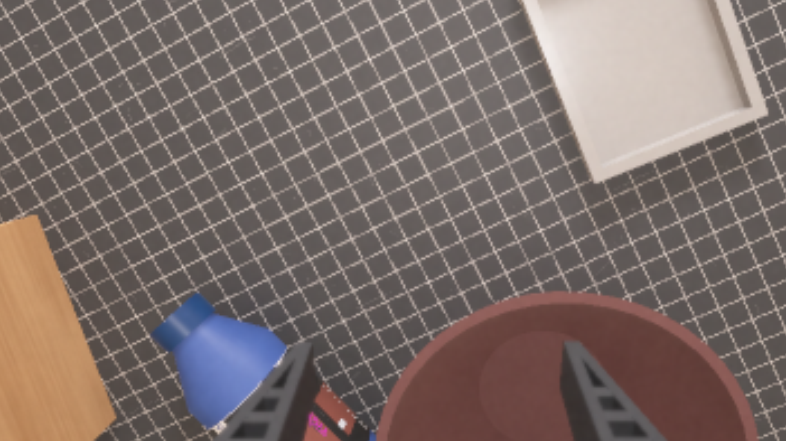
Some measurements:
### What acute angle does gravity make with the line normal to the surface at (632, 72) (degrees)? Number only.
0

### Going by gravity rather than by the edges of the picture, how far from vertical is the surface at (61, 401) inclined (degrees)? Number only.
0

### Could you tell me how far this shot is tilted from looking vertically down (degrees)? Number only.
16

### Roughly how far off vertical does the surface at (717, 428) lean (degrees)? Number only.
28

